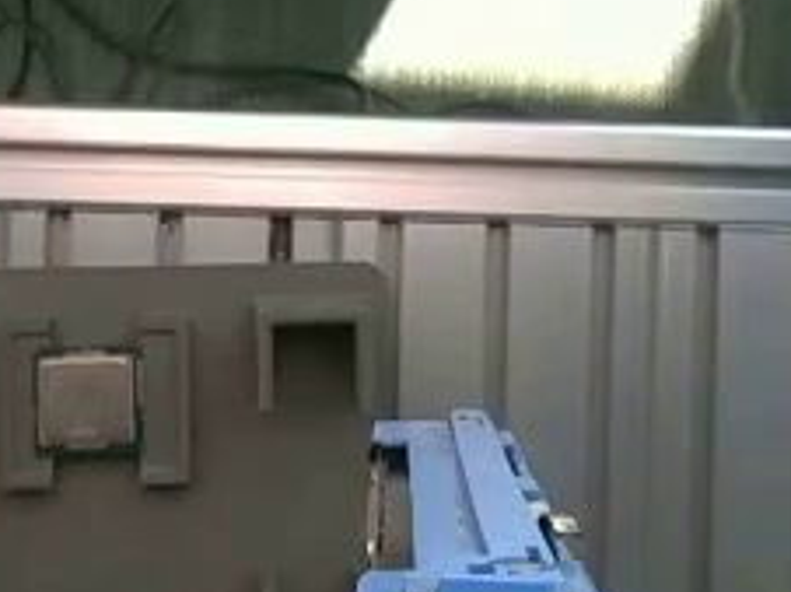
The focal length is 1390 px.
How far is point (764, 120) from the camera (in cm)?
140.3
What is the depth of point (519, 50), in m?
1.38
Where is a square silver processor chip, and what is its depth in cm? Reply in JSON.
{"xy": [85, 394], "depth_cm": 47.8}
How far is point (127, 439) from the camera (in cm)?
48.1
